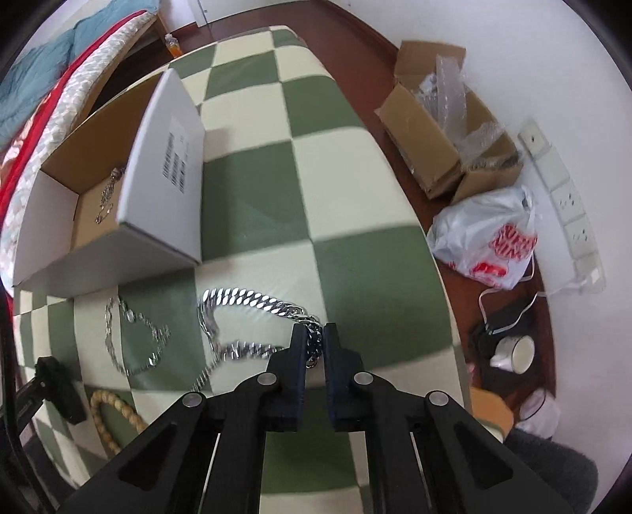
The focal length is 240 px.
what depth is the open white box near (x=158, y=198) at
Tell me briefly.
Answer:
9.8cm or so.
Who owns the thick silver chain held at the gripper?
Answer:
The photo can't show who owns it.
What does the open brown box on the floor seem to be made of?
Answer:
It seems to be made of cardboard.
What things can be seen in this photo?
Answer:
There are silvery chains, a beaded loop, an open white box, a checkered tablecloth, a brown box, a white plastic bag, a cup, wall sockets, part of a bed and a black gripper.
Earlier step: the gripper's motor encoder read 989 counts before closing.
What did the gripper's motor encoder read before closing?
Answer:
989 counts
